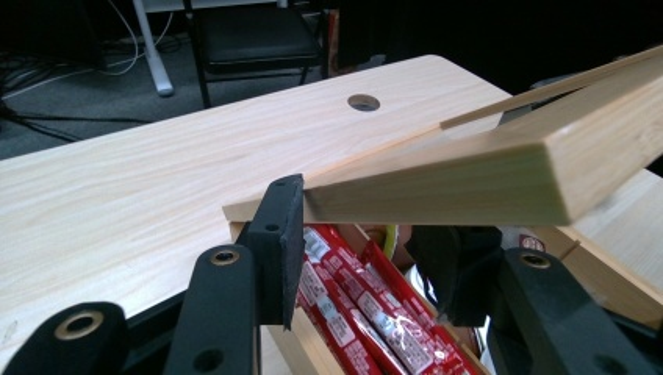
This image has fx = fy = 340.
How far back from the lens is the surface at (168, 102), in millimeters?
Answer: 1553 millimeters
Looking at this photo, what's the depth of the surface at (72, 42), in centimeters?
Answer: 143.4 centimeters
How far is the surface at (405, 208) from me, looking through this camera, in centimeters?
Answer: 7.6 centimeters
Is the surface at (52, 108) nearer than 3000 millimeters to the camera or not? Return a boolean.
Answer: true
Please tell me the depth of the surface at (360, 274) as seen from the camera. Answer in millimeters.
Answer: 226 millimeters
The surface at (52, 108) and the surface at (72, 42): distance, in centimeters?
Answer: 29.4 centimeters
